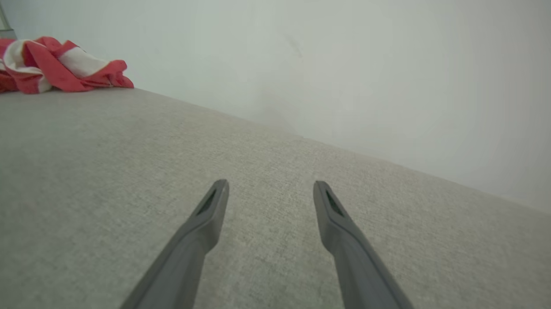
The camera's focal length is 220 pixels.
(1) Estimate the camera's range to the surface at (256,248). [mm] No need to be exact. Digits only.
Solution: 121
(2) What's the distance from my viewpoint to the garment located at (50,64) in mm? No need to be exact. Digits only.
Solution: 261
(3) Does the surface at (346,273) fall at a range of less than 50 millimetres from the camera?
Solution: No.
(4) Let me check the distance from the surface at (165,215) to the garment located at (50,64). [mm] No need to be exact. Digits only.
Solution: 297
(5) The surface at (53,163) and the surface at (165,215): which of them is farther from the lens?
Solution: surface at (53,163)
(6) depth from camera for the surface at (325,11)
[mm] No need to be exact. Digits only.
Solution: 387
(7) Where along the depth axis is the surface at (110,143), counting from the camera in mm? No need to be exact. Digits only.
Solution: 192
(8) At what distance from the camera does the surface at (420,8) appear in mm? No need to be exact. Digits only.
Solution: 329
